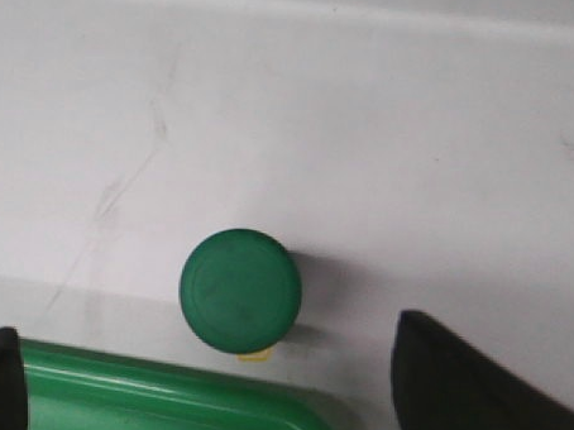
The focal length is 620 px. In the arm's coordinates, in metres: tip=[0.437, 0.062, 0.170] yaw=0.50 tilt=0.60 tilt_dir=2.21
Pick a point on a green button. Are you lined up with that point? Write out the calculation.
Green button: pixel (240, 283)
Where the gripper would land if it went straight down: (240, 357)
Gap right in the picture ≈ 0.001 m
Gap up in the picture ≈ 0.022 m
Picture right, in the arm's axes = (cos(yaw), sin(yaw)) = (cos(0.50), sin(0.50)) = (0.878, 0.479)
Picture up, in the arm's axes = (-sin(yaw), cos(yaw)) = (-0.479, 0.878)
Move = gap right × picture right + gap up × picture up = 0.001 × (0.878, 0.479) + 0.022 × (-0.479, 0.878) = (-0.010, 0.020) m
Goal = tip + move = (0.437, 0.062) + (-0.010, 0.020) = (0.427, 0.082) m
Length of the move = √((-0.010)² + 0.020²) = 0.022 m
Lined up (within 0.02 m)? 0.022 ≥ 0.02, so no
